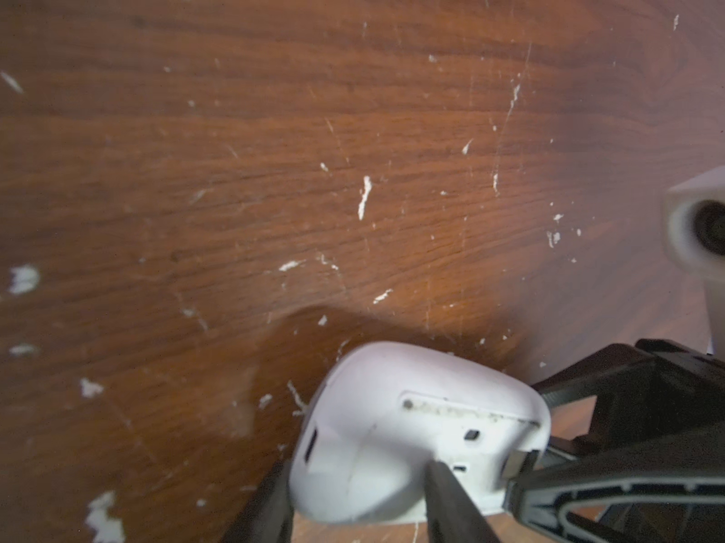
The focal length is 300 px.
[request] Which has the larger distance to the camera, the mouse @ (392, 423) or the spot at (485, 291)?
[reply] the spot at (485, 291)
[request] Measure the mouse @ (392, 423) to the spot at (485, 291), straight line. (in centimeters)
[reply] 9.3 cm
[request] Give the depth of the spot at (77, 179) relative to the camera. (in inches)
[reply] 2.7 in
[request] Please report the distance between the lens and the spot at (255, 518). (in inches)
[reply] 2.5 in
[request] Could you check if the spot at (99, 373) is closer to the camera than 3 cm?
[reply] no
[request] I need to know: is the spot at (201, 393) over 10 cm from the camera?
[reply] no
